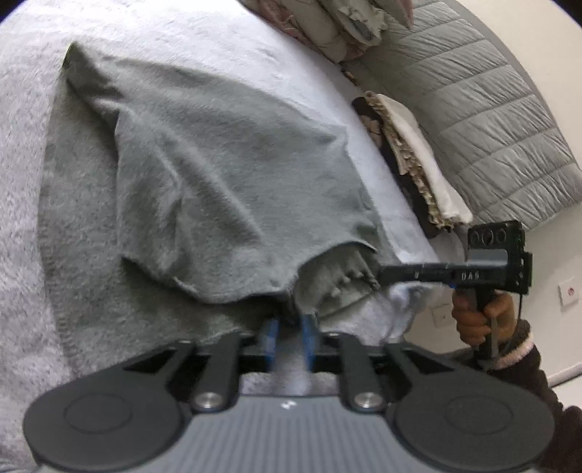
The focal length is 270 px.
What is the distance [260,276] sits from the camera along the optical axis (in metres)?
0.160

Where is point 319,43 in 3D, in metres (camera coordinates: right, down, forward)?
(0.101, -0.704, 0.699)

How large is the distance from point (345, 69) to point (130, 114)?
95.2 centimetres

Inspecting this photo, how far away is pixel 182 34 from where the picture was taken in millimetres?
240

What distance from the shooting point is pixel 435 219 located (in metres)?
0.524

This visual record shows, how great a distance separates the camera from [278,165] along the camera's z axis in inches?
9.13

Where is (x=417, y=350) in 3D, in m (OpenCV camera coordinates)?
(0.045, 0.033, 0.083)

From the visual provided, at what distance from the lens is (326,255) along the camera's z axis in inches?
8.63

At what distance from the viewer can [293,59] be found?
0.482 metres

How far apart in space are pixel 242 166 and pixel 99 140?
0.353 feet

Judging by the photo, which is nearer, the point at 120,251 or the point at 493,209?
the point at 120,251

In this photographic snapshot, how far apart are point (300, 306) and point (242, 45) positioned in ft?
1.369

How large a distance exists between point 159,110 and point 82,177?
0.071 meters

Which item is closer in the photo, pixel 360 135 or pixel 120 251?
pixel 120 251

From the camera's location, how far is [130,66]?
0.145m

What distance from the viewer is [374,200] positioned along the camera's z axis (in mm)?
400

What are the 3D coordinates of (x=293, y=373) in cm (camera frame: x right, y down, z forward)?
(0.3, 7.6, 16.4)

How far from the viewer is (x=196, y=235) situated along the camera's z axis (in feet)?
0.483

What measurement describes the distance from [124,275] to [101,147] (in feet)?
0.271

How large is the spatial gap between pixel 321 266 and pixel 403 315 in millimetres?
160

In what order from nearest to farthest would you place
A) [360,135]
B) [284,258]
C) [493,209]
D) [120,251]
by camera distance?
[120,251], [284,258], [360,135], [493,209]

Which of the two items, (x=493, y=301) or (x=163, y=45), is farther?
(x=493, y=301)

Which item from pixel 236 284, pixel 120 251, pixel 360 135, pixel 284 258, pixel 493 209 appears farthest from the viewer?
pixel 493 209
